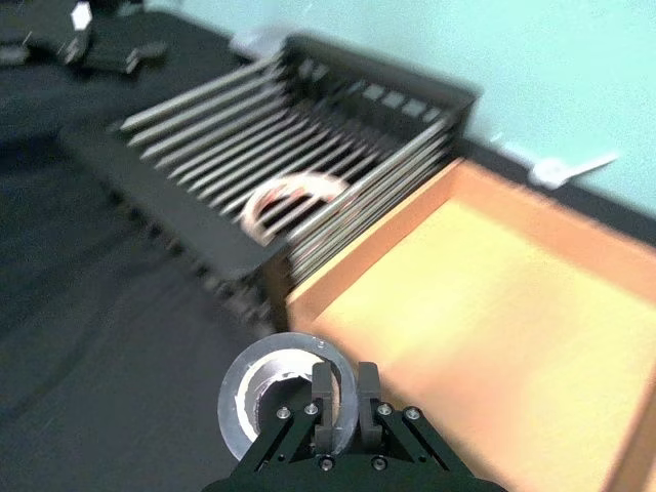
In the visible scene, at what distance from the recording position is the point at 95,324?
0.283m

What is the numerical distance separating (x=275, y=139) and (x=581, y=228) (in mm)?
288

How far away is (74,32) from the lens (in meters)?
0.317

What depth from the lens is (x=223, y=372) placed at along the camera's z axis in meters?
0.257

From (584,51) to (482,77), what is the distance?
9.5 centimetres

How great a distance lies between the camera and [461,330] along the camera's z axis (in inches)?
10.74

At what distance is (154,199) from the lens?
0.791 ft

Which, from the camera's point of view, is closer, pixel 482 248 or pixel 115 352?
pixel 115 352

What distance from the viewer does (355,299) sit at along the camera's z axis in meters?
0.292

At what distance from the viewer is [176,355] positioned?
0.266 metres

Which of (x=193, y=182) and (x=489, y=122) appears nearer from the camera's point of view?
(x=193, y=182)

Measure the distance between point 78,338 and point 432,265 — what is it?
0.259m

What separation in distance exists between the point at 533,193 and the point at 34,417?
1.357ft

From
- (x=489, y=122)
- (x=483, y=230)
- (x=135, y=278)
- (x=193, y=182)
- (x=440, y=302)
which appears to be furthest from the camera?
(x=489, y=122)

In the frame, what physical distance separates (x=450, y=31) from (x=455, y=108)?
0.459 ft

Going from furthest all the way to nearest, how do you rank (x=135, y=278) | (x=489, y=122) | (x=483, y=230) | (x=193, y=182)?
(x=489, y=122), (x=193, y=182), (x=483, y=230), (x=135, y=278)

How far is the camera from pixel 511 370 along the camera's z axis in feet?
0.830

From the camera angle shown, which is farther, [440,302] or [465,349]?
[440,302]

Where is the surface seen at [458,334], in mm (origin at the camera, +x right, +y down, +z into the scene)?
(86, 56, 271)

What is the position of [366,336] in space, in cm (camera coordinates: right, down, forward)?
(2.4, 5.7, 27.1)

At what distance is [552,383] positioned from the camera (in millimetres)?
247

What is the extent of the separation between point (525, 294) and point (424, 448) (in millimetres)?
189

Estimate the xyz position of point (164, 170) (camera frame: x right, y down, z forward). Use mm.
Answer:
(-107, -53, 259)
